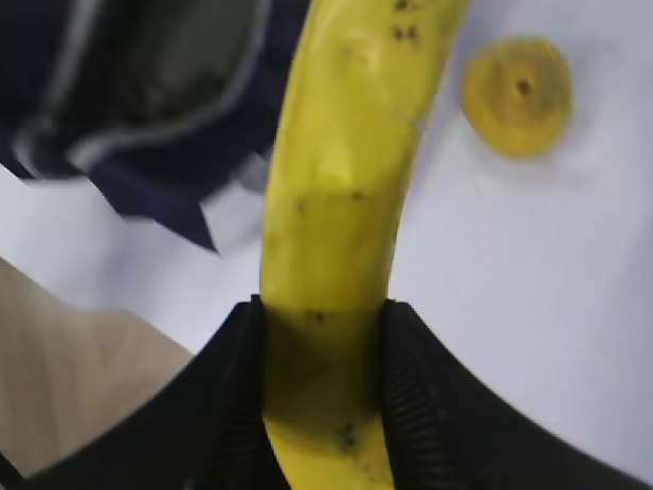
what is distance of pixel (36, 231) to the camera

~18.9 inches

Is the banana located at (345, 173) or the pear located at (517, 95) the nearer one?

the banana

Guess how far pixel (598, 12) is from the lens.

~14.9 inches

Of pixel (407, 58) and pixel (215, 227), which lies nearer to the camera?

pixel (407, 58)

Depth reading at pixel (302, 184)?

~4.1 inches

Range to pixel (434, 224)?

~15.4 inches

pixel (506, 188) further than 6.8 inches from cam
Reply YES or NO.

YES

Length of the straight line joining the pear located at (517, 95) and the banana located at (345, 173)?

~10.2 inches

